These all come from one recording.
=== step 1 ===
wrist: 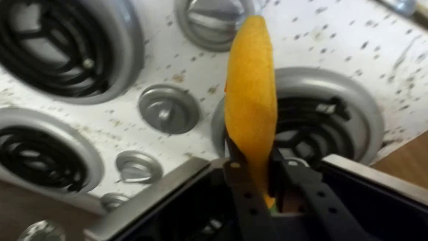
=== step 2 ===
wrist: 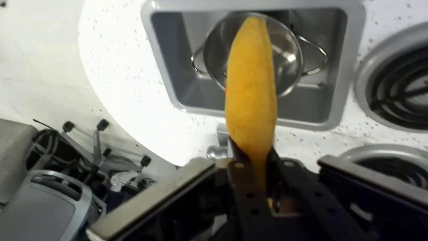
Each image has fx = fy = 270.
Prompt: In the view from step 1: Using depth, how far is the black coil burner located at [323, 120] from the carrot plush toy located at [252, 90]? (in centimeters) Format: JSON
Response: {"answer_cm": 8.5}

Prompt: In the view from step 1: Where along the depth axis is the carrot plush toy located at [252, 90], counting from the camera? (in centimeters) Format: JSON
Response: {"answer_cm": 13.6}

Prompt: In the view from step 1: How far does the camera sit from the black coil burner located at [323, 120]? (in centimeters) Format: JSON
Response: {"answer_cm": 19.5}

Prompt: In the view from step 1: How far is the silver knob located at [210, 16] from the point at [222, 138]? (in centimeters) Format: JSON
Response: {"answer_cm": 10.1}

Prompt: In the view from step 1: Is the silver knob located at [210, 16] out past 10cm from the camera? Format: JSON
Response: {"answer": true}

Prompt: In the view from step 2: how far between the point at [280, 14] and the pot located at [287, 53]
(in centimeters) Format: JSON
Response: {"answer_cm": 4.6}

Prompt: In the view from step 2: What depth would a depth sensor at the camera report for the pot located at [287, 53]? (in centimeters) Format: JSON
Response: {"answer_cm": 33.2}

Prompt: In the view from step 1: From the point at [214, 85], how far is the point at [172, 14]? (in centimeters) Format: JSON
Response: {"answer_cm": 6.0}

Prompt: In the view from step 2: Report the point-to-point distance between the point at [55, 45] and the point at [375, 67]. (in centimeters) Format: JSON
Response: {"answer_cm": 154.8}

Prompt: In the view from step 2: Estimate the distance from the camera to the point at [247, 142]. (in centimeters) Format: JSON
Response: {"answer_cm": 14.4}

